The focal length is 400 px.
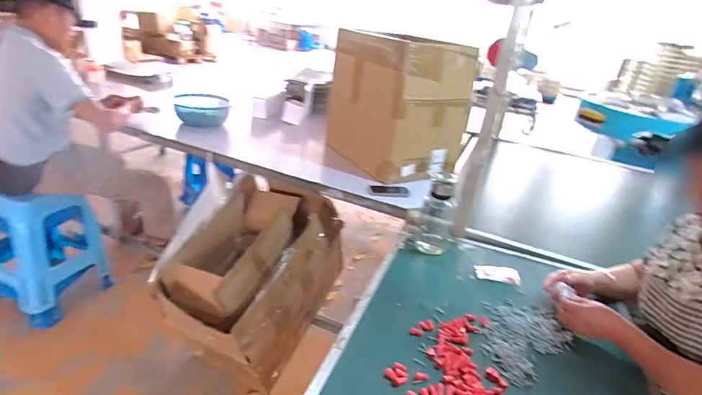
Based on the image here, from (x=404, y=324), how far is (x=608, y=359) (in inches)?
16.74

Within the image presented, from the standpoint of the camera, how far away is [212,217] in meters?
1.513

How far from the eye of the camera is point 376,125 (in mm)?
1541

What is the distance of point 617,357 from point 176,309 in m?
1.234

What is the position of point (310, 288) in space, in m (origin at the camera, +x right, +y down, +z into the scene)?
(-0.151, 0.344, 1.522)

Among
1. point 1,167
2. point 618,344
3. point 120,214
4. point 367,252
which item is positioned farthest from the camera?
point 367,252

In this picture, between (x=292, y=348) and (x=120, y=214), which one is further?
(x=120, y=214)

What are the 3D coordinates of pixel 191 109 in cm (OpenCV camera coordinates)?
(-76.7, -42.0, 193.6)

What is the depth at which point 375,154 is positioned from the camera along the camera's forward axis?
157.5 centimetres

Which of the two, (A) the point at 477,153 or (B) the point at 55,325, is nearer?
(A) the point at 477,153

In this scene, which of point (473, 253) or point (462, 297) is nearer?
point (462, 297)

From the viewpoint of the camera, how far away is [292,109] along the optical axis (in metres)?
2.149

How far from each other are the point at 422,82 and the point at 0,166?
1.623 metres

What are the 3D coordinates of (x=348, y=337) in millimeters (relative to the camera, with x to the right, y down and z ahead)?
(-5, 280, 806)

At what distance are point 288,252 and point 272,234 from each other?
5.52 inches

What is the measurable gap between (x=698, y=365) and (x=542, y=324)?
26.9 centimetres

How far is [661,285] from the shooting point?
0.861 metres

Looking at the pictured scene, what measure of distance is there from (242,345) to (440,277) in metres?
0.653

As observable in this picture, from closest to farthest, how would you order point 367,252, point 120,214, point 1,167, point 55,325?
point 1,167 < point 55,325 < point 120,214 < point 367,252

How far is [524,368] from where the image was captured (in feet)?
2.565

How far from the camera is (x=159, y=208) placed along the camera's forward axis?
2148mm

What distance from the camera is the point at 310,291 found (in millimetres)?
1526

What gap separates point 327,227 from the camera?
1.536m
